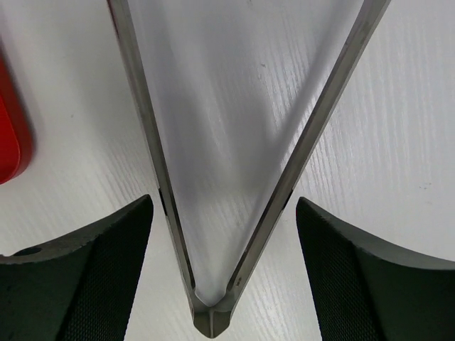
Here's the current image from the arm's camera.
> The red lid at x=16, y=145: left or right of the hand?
left
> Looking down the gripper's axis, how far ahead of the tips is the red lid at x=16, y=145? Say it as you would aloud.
two centimetres
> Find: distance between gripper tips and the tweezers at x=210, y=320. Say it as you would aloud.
ten centimetres
